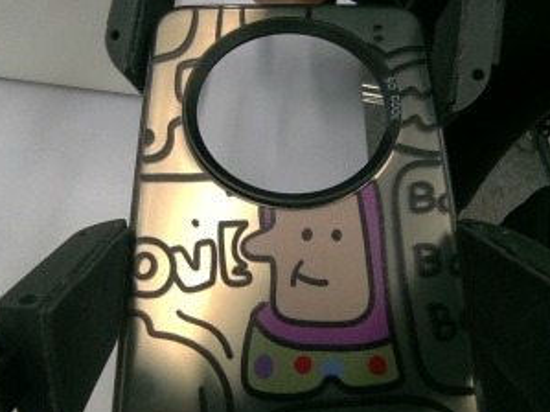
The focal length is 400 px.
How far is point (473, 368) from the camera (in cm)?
7.7
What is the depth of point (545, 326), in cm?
6.1
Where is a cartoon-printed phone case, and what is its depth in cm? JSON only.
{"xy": [295, 333], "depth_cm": 8.0}
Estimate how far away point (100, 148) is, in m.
0.243
